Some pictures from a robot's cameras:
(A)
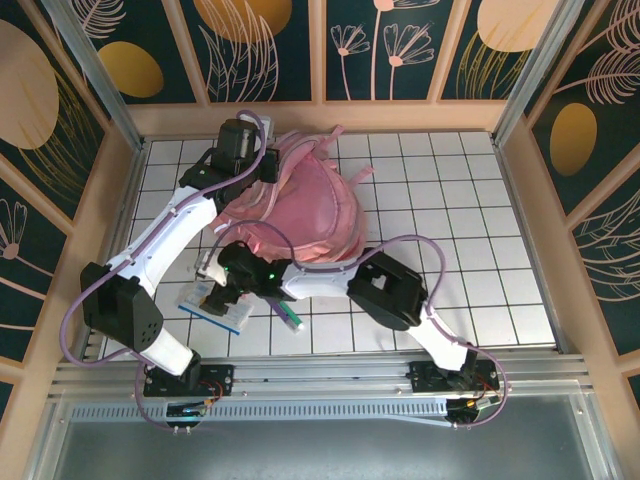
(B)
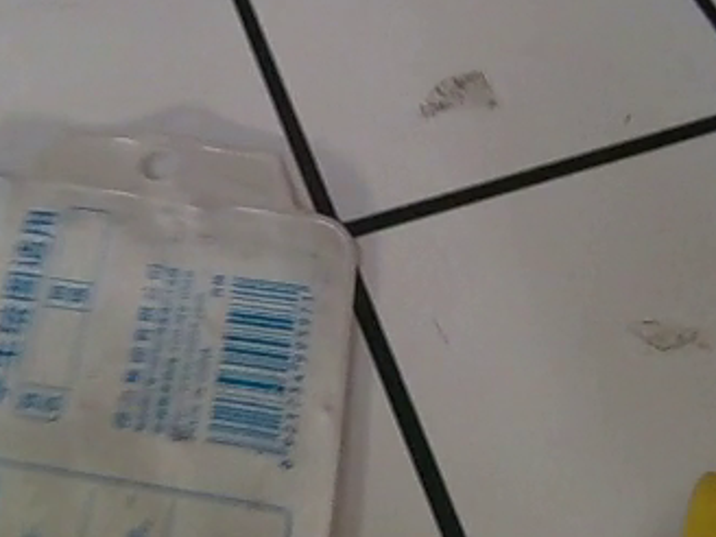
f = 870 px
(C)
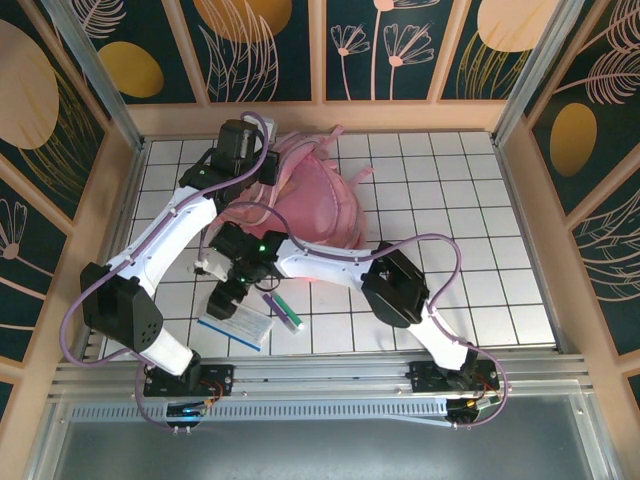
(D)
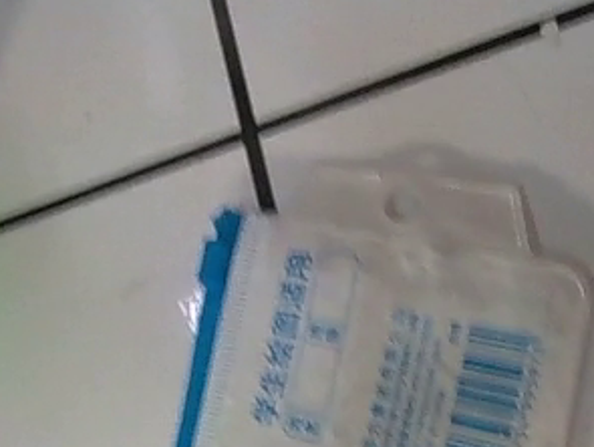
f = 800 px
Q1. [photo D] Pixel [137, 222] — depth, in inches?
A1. From where the picture was taken, pixel [137, 222] is about 7.9 inches away.

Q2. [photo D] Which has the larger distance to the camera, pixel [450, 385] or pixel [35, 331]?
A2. Of the two, pixel [450, 385] and pixel [35, 331], the farther is pixel [35, 331].

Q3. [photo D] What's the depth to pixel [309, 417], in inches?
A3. The estimated depth of pixel [309, 417] from the camera is 7.0 inches.

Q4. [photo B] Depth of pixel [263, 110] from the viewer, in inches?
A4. From the look of it, pixel [263, 110] is 7.2 inches from the camera.

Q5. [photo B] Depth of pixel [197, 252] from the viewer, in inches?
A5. The camera's distance to pixel [197, 252] comes out to 6.6 inches.

